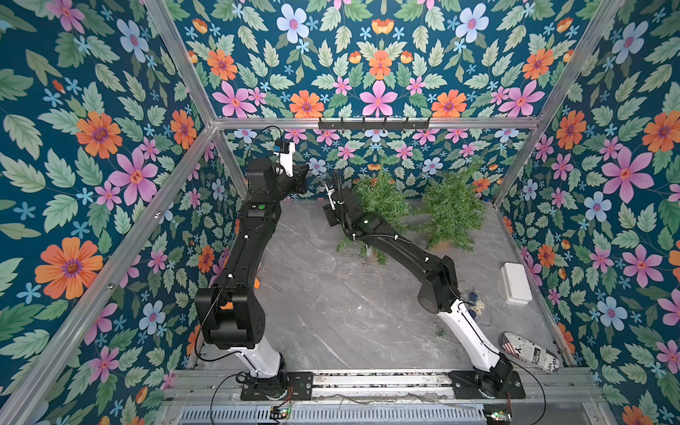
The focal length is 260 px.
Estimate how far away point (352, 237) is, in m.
0.709
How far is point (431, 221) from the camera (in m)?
0.981
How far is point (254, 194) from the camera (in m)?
0.620
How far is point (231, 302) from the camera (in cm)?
44.0
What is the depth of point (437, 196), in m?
0.911
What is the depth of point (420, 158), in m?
1.091
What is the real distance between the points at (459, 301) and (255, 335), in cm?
47.4
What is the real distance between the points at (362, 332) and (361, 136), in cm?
72.0
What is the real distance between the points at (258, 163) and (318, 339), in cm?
57.5
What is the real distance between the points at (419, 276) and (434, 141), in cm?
63.8
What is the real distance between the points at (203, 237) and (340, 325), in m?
0.581
